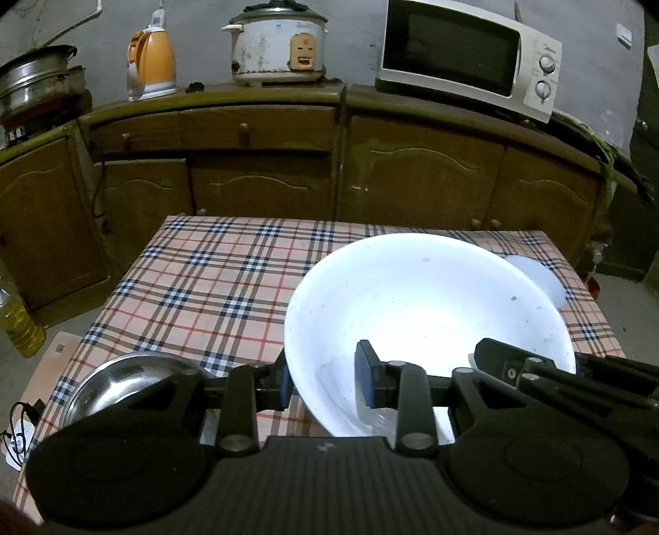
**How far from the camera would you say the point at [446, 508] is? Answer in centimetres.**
4.0 centimetres.

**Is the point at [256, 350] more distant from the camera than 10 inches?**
Yes.

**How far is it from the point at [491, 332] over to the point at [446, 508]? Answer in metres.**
0.157 metres.

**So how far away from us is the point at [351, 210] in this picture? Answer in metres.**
0.741 metres.

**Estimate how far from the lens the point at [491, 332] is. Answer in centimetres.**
17.3 centimetres.

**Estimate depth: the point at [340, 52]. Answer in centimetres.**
86.9 centimetres.

